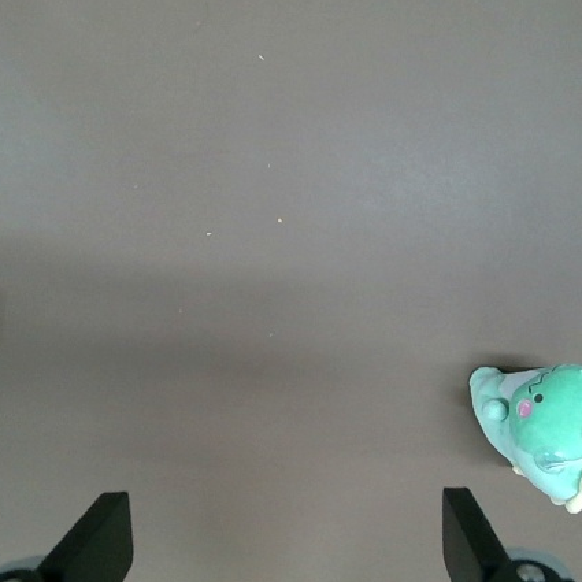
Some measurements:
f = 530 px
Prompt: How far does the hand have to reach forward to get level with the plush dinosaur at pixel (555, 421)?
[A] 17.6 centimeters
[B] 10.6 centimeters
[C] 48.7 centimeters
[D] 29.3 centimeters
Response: [D]

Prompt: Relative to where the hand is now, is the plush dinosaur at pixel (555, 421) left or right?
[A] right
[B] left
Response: [A]

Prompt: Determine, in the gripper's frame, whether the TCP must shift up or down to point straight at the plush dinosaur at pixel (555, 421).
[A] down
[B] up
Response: [A]

